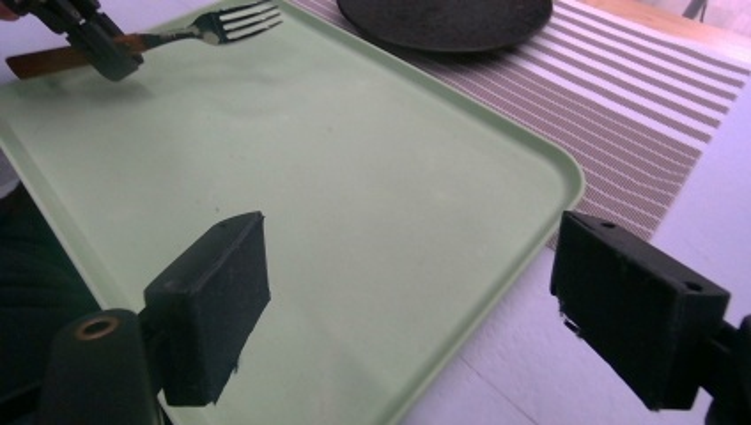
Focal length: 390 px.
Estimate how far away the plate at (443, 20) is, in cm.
35.5
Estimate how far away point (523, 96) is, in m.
0.31
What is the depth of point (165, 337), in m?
0.07
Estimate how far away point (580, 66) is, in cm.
33.7
